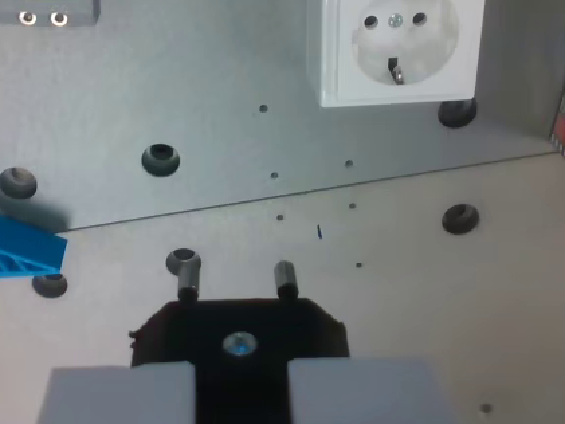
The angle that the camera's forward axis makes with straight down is 33 degrees.
